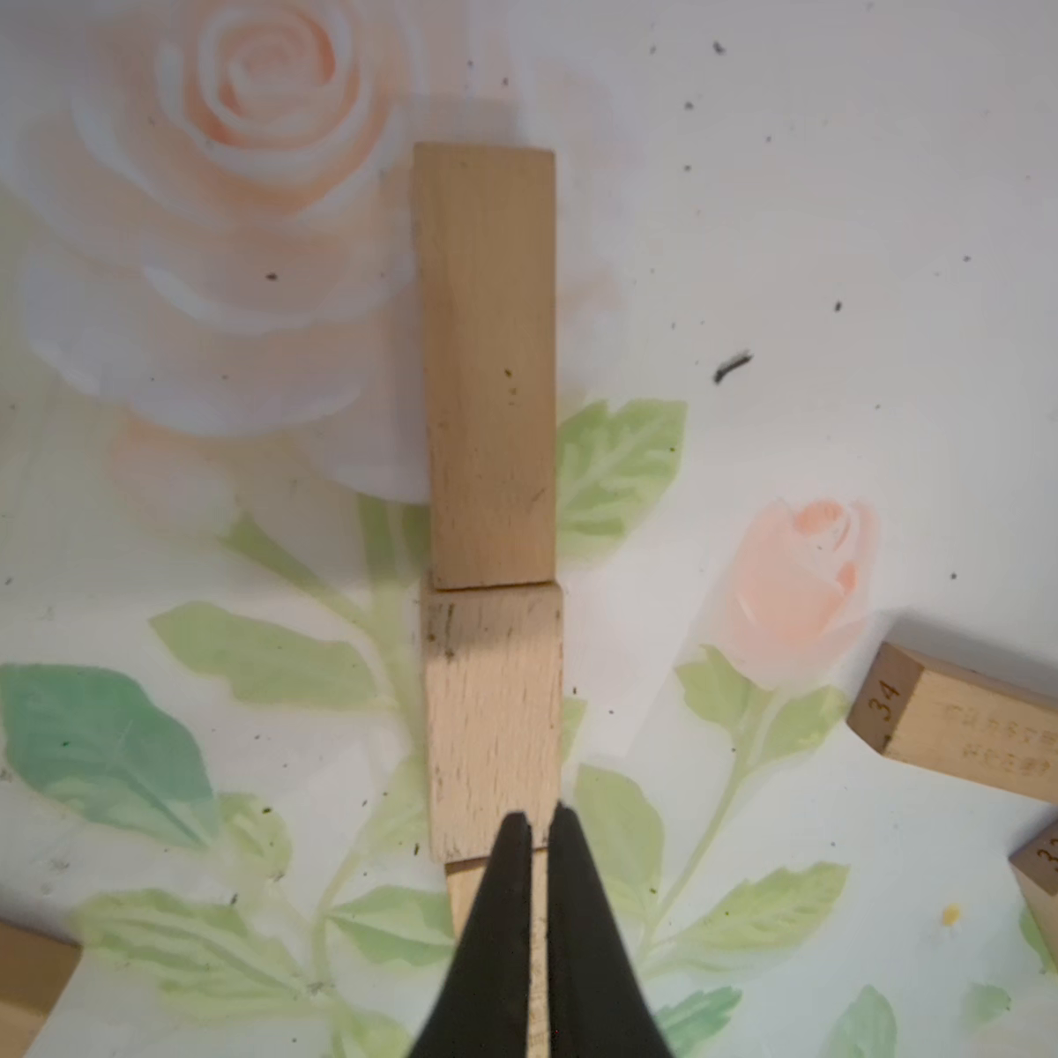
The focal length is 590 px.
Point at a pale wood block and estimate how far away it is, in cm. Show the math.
Position in the image: (943, 718)
Edges: (966, 779), (999, 681)
Span in the image = sqrt((999 - 966)^2 + (779 - 681)^2) = 103 px
Physical span: about 2.6 cm
Distance = focal length * physical span / span in the image = 590 * 2.6 / 103 = 14.9 cm
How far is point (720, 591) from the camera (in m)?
0.15
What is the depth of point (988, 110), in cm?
13.3
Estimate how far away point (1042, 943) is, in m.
0.20
